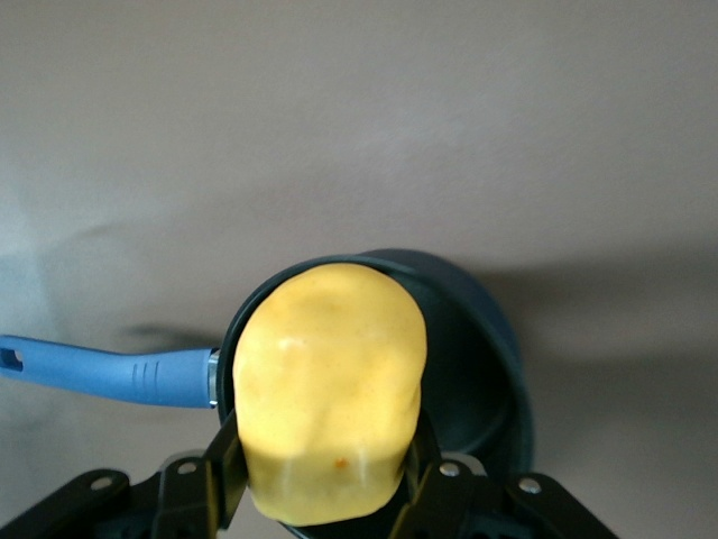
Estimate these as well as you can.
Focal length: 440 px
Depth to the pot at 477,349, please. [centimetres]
27.2
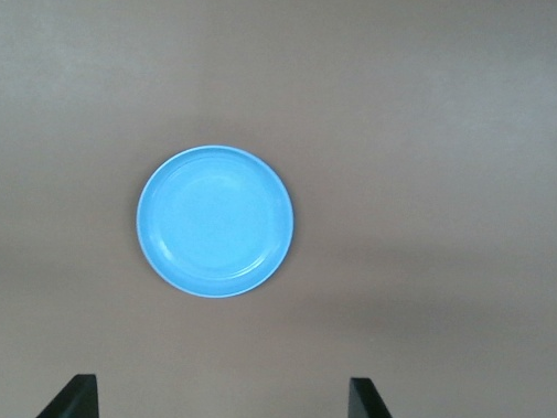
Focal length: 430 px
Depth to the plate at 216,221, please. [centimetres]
56.3
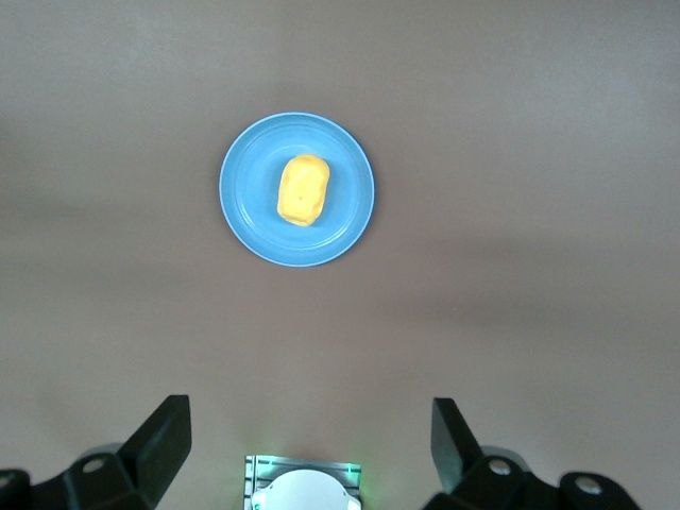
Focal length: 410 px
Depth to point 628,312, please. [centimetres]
60.4
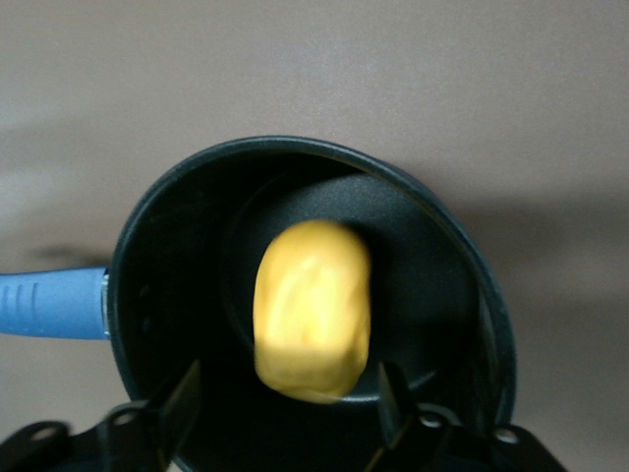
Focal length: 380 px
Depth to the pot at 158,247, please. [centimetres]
18.1
